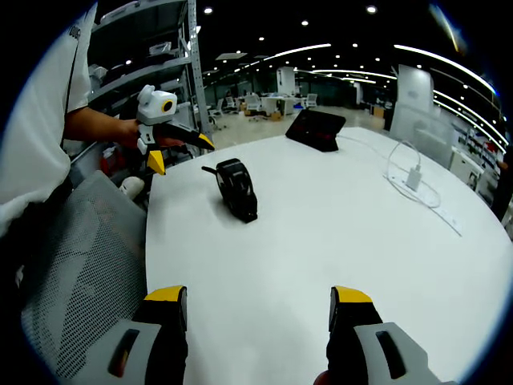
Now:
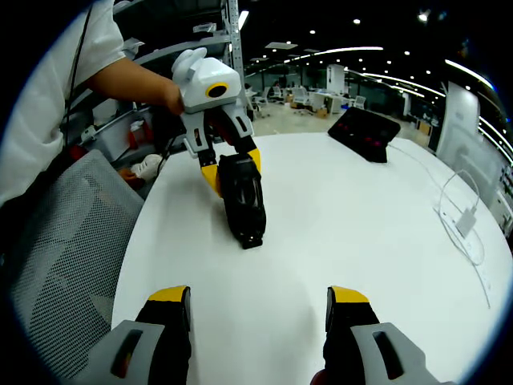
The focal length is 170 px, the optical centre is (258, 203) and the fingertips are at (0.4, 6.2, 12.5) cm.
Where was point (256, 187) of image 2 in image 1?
[247, 177]
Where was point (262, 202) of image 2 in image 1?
[252, 189]
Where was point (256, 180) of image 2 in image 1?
[246, 173]
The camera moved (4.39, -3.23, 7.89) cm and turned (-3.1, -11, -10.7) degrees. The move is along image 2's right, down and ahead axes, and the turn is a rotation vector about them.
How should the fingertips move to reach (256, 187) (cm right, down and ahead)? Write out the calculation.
Match in image 1: (247, 177)
Lens distortion: small
Without the rotation = (247, 177) rotated by (3.1, 11, 10.7) degrees = (286, 169)
Disparity in x = 286 - 256 = 30 px
Pixels from centre = 286 - 258 = 28 px
Depth = (focal length × move right - pixels from centre × move ahead) / disparity = (170 × 4.39 - 28 × 7.89) / 30 = (746.3 - 220.92) / 30 = 525.38 / 30 = 17.5 cm
Right of the camera = (x - centre x) × depth / focal length = (256 - 258) × 17.5 / 170 = -0.2 cm
Down from the camera = (y - centre y) × depth / focal length = (187 - 203) × 17.5 / 170 = -1.6 cm
From the fingertips = (right, down, depth) - fingertips = (-0.2, -1.6, 17.5) - (0.4, 6.2, 12.5) = (-0.6, -7.8, 5.0) cm
Would closing now pinch that exact spot? no
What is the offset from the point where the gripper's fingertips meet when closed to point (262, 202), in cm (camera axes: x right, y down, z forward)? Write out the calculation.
Match in image 1: (252, 189)
Lens distortion: small
Without the rotation = (252, 189) rotated by (3.1, 11, 10.7) degrees = (288, 182)
Disparity in x = 288 - 262 = 26 px
Pixels from centre = 288 - 258 = 30 px
Depth = (focal length × move right - pixels from centre × move ahead) / disparity = (170 × 4.39 - 30 × 7.89) / 26 = (746.3 - 236.7) / 26 = 509.6 / 26 = 19.6 cm
Right of the camera = (x - centre x) × depth / focal length = (262 - 258) × 19.6 / 170 = 0.5 cm
Down from the camera = (y - centre y) × depth / focal length = (202 - 203) × 19.6 / 170 = -0.1 cm
From the fingertips = (right, down, depth) - fingertips = (0.5, -0.1, 19.6) - (0.4, 6.2, 12.5) = (0.1, -6.3, 7.1) cm
Would closing now pinch that exact spot? no
